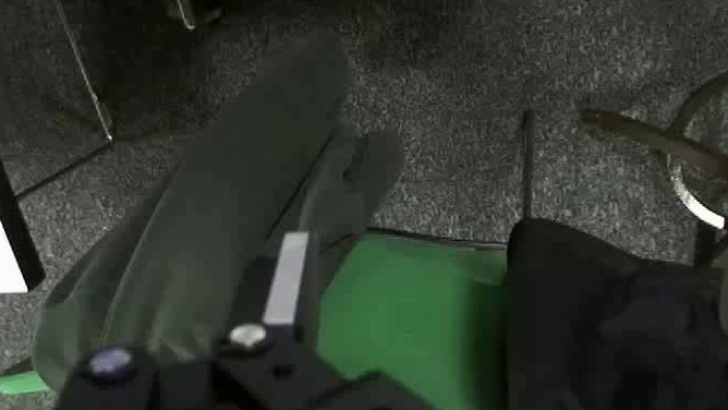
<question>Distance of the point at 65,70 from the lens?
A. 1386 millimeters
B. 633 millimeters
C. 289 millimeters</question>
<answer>A</answer>
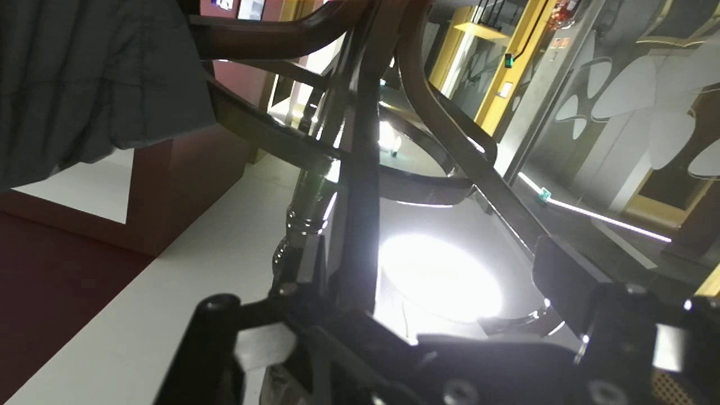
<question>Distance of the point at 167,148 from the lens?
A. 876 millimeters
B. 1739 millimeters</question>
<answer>B</answer>
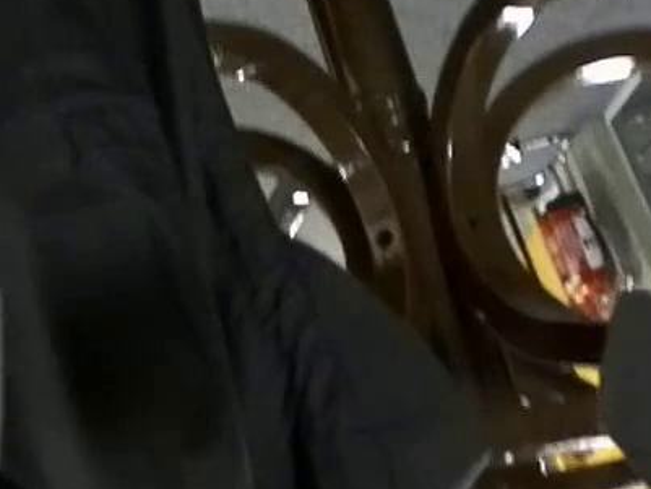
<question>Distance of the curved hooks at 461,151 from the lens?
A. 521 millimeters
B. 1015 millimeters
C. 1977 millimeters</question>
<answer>A</answer>
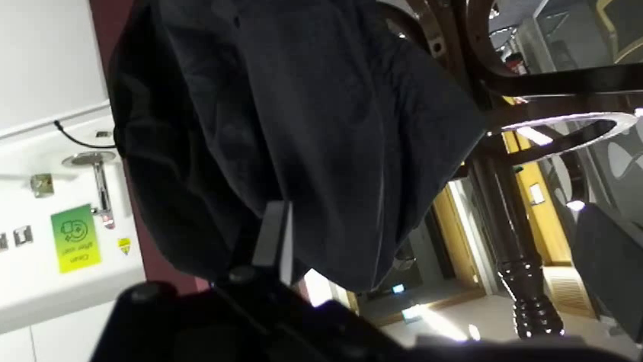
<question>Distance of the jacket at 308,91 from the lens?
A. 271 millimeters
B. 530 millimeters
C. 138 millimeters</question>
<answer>A</answer>
